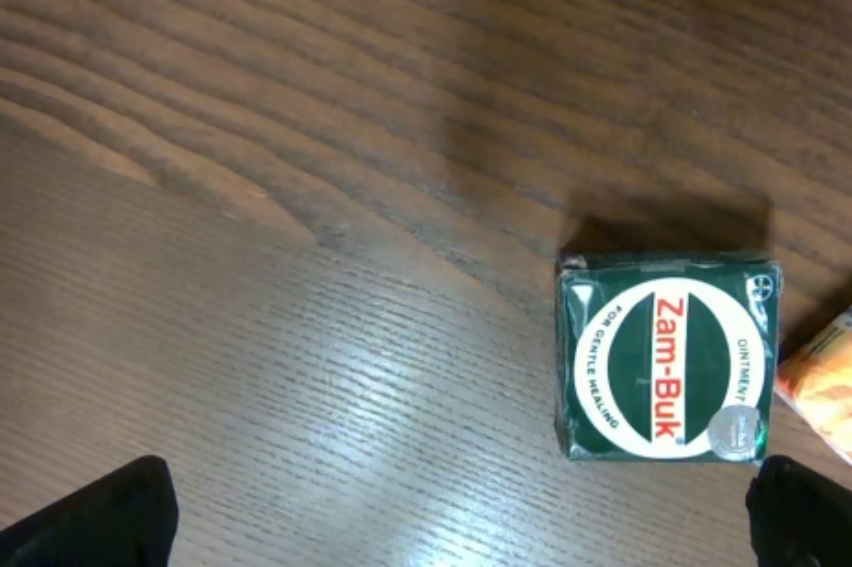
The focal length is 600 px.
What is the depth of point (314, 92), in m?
0.197
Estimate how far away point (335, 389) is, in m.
0.216
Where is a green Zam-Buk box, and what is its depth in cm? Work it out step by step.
Pixel: (665, 316)
Endpoints: (559, 357), (775, 357)
Span in the image = 775 − 559 = 216 px
Real span ≈ 6.2 cm
Distance = focal length × real span ÷ span in the image = 600 × 6.2 ÷ 216 = 17.2 cm
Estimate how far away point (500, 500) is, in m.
0.217
